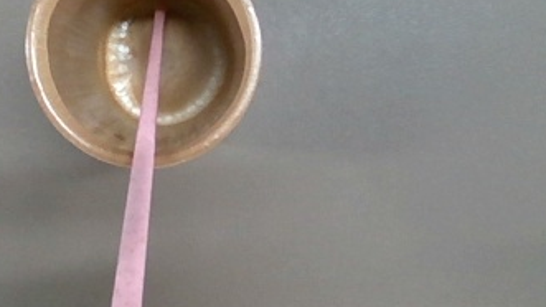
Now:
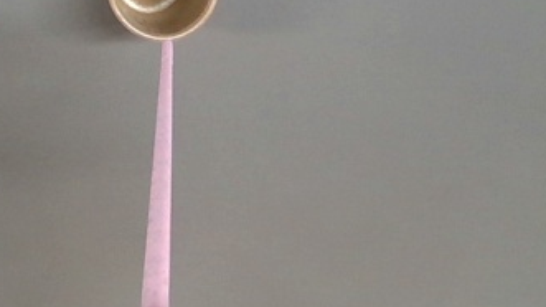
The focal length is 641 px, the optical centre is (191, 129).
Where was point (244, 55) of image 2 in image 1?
[335, 192]
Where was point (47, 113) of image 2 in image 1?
[0, 292]
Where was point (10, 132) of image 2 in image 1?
out of view
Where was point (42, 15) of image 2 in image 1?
out of view
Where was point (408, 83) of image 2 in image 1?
out of view
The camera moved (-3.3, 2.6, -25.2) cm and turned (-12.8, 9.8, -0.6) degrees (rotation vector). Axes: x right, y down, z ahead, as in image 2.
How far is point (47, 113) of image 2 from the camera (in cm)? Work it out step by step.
Same point in image 1: (0, 292)
Lens distortion: small
Without the rotation = (0, 292) rotated by (12.8, -9.8, 0.6) degrees = (-120, 148)
Parallax in x = -120 - 47 = -167 px
Pixels from centre = -120 - 191 = -311 px
Depth = (focal length * move right - pixels from centre * move ahead) / parallax = (641 * (-3.3) - (-311) * (-25.2)) / (-167) = (-2115.3 - 7837.2) / (-167) = -9952.5 / (-167) = 59.6 cm
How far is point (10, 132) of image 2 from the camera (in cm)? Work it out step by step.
Same point in image 1: out of view, so can't triangulate
Depth ~ 59.7 cm
